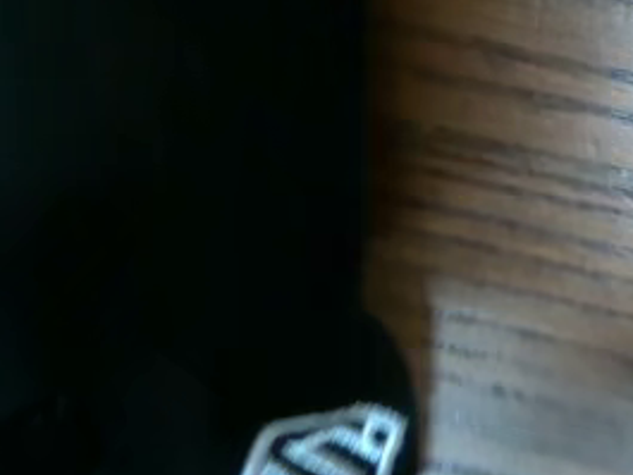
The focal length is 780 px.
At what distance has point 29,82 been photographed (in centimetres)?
10.6

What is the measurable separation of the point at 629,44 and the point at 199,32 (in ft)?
0.170

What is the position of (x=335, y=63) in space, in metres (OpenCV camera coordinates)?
(0.002, -0.021, 0.094)

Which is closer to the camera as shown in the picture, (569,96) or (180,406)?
(569,96)

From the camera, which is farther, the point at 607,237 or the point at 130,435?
the point at 130,435

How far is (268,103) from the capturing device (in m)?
0.098

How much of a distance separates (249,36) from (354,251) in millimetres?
30

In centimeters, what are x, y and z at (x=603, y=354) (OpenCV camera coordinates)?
(3.6, 1.5, 9.6)

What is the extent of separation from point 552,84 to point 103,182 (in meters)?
0.059

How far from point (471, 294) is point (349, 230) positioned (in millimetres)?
18

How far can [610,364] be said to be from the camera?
0.315ft

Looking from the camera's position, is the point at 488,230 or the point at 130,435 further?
the point at 130,435

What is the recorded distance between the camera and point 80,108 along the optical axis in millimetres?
105

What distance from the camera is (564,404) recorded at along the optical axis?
0.326 feet

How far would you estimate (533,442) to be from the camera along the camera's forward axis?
0.335 feet

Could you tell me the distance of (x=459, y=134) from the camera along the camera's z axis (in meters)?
0.092

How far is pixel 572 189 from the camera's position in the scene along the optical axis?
9.1cm

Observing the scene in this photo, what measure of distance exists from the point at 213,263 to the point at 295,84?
26 millimetres

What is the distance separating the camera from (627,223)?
0.090 m

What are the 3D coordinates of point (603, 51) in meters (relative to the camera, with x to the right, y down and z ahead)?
(0.033, -0.022, 0.085)
